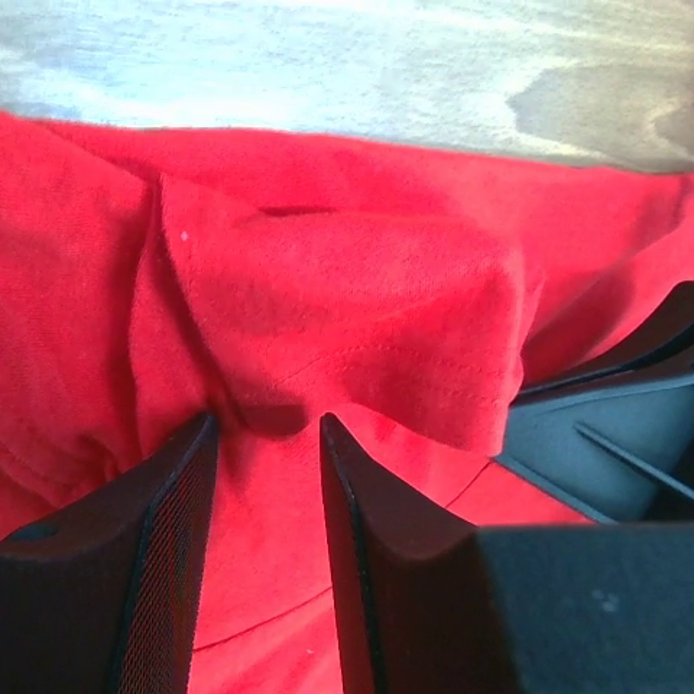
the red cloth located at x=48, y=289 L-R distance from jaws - 42 millimetres to the left
